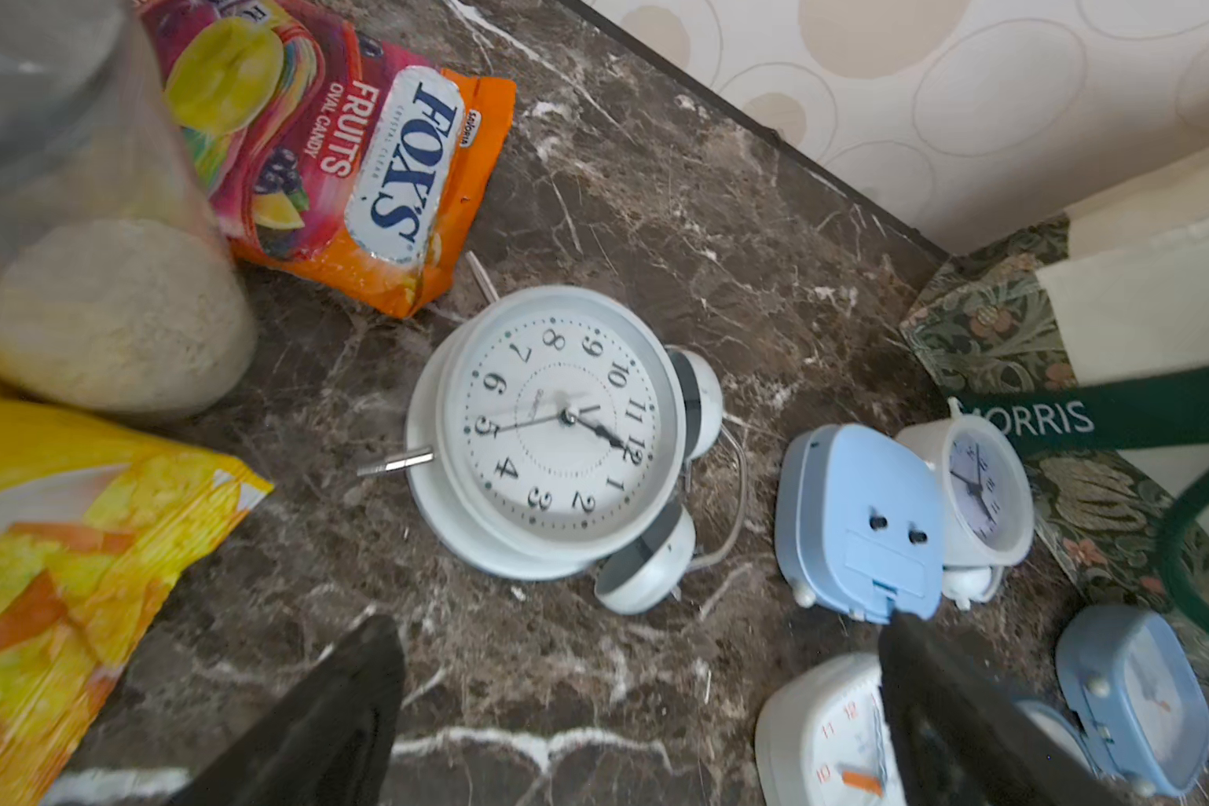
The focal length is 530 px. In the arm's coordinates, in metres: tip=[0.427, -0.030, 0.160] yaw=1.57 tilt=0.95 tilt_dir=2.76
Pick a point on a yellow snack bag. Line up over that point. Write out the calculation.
Yellow snack bag: pixel (57, 514)
Going straight down, the gripper lands at: (473, 606)
Offset right in the image ≈ -0.122 m
Offset up in the image ≈ 0.026 m
Image right, in the arm's axes = (cos(yaw), sin(yaw)) = (cos(1.57), sin(1.57)) = (0.001, 1.000)
Image up, in the arm's axes = (-sin(yaw), cos(yaw)) = (-1.000, 0.001)
Move = offset right × image right + offset up × image up = -0.122 × (0.001, 1.000) + 0.026 × (-1.000, 0.001) = (-0.026, -0.122) m
New position = tip + move = (0.427, -0.030) + (-0.026, -0.122) = (0.401, -0.152) m
Distance to move = √((-0.026)² + (-0.122)²) = 0.125 m
Lined up already (within 0.02 m)? 0.125 ≥ 0.02, so no
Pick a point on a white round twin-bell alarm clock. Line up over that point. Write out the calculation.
White round twin-bell alarm clock: pixel (560, 419)
Going straight down, the gripper lands at: (473, 606)
Offset right in the image ≈ 0.018 m
Offset up in the image ≈ 0.065 m
Image right, in the arm's axes = (cos(yaw), sin(yaw)) = (cos(1.57), sin(1.57)) = (0.001, 1.000)
Image up, in the arm's axes = (-sin(yaw), cos(yaw)) = (-1.000, 0.001)
Move = offset right × image right + offset up × image up = 0.018 × (0.001, 1.000) + 0.065 × (-1.000, 0.001) = (-0.065, 0.018) m
New position = tip + move = (0.427, -0.030) + (-0.065, 0.018) = (0.362, -0.012) m
Distance to move = √((-0.065)² + 0.018²) = 0.067 m
Lined up already (within 0.02 m)? 0.067 ≥ 0.02, so no
